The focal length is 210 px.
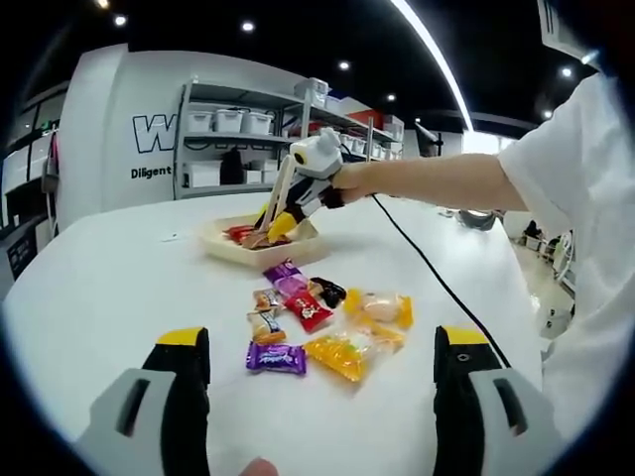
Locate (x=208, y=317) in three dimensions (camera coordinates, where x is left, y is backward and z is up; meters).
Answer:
(0.108, -0.169, -0.076)

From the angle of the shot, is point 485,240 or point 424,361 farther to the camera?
point 485,240

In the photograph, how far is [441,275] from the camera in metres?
0.29

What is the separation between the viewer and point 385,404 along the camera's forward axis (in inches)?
4.01

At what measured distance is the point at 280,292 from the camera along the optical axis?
0.717 feet

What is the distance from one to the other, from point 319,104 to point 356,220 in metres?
2.52

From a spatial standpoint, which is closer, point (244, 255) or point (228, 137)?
point (244, 255)

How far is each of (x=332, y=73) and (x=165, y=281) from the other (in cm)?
403.0

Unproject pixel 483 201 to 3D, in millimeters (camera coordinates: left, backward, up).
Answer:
(-256, -254, 58)

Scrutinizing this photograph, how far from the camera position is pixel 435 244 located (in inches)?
17.58

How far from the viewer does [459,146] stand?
13.064 ft

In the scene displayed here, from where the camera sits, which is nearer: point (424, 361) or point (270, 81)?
point (424, 361)

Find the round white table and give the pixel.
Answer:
[119,288]

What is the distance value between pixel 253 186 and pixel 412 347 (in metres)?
2.50

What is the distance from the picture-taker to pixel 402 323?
18.0 cm

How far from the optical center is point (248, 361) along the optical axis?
0.12m

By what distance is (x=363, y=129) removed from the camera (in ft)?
10.34

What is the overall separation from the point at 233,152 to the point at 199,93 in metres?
0.90
